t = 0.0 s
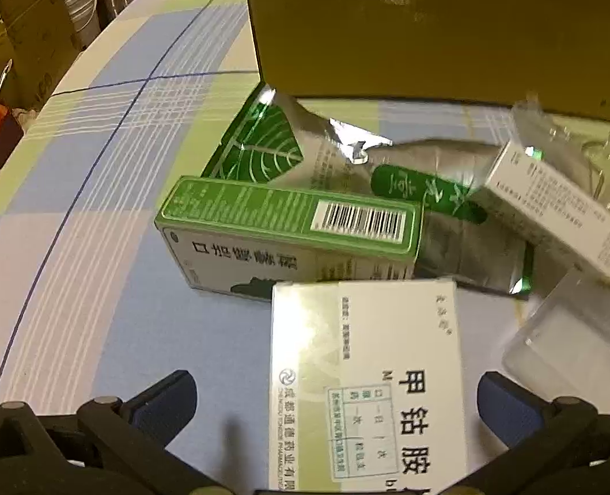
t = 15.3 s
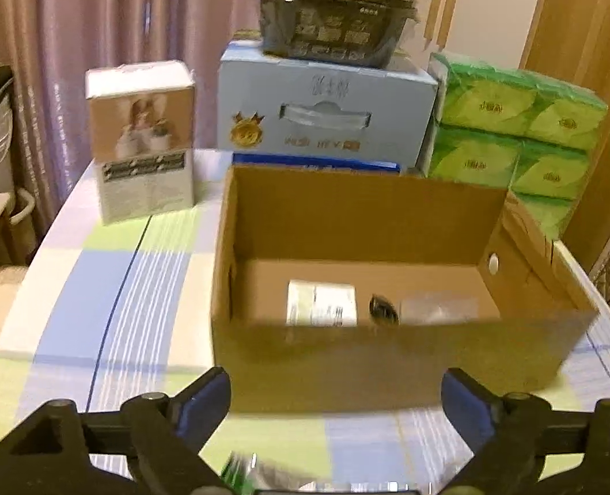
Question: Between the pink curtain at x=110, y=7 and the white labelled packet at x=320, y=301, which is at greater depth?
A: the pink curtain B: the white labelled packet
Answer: A

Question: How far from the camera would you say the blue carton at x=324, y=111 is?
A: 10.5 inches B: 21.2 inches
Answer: B

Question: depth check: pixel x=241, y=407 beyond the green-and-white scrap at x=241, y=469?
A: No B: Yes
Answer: B

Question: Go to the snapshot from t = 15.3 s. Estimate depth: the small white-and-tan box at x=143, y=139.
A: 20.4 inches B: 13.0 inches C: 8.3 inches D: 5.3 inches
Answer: A

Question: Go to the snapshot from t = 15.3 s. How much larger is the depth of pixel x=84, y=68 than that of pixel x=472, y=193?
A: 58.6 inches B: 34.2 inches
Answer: B

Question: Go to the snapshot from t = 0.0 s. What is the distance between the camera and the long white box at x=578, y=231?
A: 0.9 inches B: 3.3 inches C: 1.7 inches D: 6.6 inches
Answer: D

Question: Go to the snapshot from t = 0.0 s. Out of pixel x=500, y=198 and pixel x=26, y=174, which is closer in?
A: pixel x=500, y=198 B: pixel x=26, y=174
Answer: A

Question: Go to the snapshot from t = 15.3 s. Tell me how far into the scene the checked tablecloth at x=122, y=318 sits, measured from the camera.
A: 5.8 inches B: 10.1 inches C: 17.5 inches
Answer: C

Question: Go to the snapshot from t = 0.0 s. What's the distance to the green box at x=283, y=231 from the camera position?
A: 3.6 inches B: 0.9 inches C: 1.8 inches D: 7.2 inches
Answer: D

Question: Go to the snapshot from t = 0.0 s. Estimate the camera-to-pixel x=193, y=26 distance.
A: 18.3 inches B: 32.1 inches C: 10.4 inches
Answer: A

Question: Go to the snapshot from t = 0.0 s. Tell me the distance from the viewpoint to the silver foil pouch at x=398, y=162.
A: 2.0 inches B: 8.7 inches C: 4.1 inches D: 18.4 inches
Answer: B

